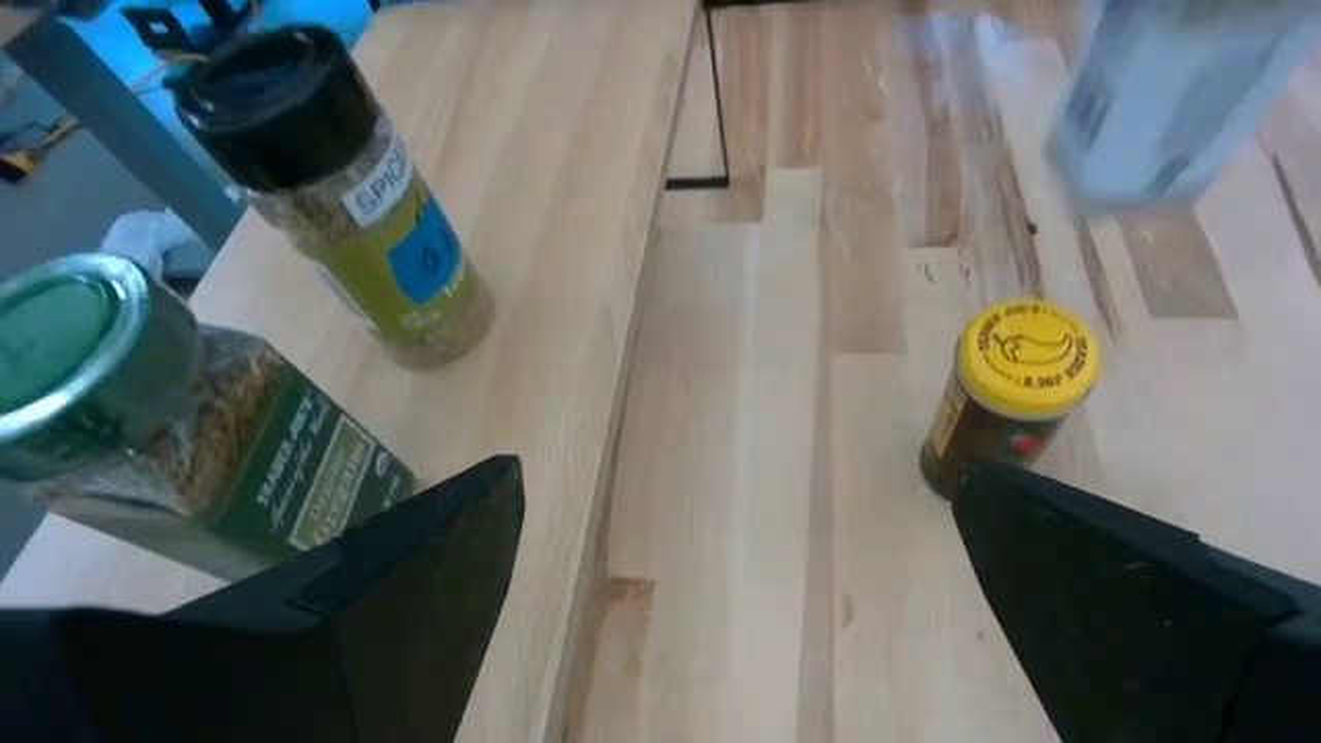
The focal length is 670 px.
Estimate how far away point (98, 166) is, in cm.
216.8
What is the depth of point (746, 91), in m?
0.558
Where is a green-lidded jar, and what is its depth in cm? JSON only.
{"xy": [124, 413], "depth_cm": 12.0}
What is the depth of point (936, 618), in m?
0.307
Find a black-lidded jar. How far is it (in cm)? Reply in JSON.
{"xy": [339, 197], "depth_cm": 18.4}
